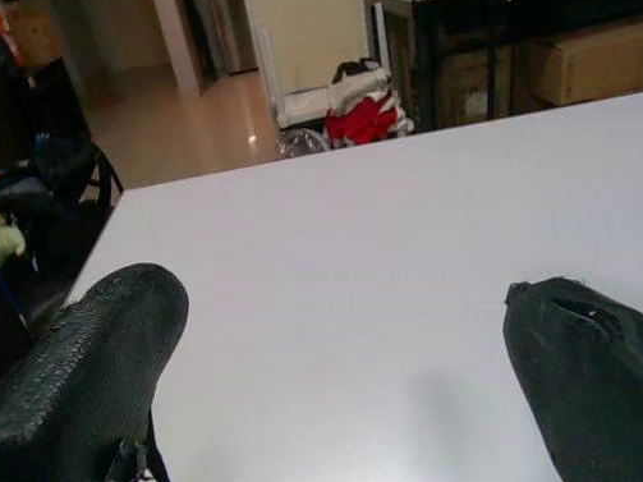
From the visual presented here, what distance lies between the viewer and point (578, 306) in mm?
83

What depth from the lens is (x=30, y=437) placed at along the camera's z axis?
55mm

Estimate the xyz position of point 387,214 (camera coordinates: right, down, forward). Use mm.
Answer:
(53, -21, 424)

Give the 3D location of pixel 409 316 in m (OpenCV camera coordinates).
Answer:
(0.053, 0.046, 0.317)

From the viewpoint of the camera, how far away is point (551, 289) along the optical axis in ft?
0.299

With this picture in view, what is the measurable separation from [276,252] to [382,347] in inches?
5.18

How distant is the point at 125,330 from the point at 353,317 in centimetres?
25.3

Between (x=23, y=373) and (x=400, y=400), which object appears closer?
(x=23, y=373)

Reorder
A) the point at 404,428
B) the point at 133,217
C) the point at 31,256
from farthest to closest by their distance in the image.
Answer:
the point at 31,256, the point at 133,217, the point at 404,428

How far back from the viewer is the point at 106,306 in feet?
0.260

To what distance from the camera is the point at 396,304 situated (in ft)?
1.076

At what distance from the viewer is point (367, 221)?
1.374ft

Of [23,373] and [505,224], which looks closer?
[23,373]

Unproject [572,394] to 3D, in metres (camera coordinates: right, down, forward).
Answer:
(0.039, 0.024, 0.081)

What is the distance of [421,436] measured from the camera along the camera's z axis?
24.3cm

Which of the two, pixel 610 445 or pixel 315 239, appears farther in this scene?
pixel 315 239

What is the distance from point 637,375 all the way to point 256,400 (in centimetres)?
23.0

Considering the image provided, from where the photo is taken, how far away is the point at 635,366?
7.0 cm

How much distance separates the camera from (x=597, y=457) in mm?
76

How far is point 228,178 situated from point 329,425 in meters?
0.330

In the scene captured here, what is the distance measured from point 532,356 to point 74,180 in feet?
3.612

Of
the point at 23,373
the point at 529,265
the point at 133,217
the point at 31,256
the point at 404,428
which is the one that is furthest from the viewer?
the point at 31,256
